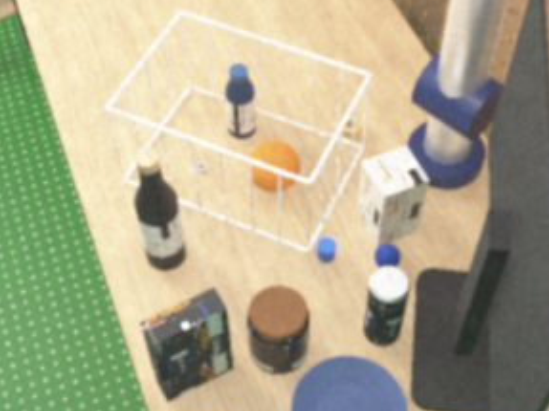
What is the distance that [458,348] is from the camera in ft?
3.929

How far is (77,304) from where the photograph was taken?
85.70 inches

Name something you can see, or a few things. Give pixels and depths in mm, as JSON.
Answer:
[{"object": "box", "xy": [190, 345], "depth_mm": 1101}, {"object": "can", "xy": [385, 306], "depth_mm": 1137}, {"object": "bottle", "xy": [240, 104], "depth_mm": 1381}]

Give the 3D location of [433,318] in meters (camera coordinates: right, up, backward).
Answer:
(0.224, -0.159, -1.246)

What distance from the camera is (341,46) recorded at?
157.2 centimetres

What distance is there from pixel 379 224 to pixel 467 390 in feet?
0.859

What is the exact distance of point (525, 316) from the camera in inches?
34.88

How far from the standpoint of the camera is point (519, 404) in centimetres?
87.2

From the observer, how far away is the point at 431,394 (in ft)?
3.874

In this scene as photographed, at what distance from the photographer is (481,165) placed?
1.374 metres

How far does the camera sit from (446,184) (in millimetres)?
1371

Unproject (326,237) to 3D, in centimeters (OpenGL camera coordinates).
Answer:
(7.6, -4.8, -130.4)
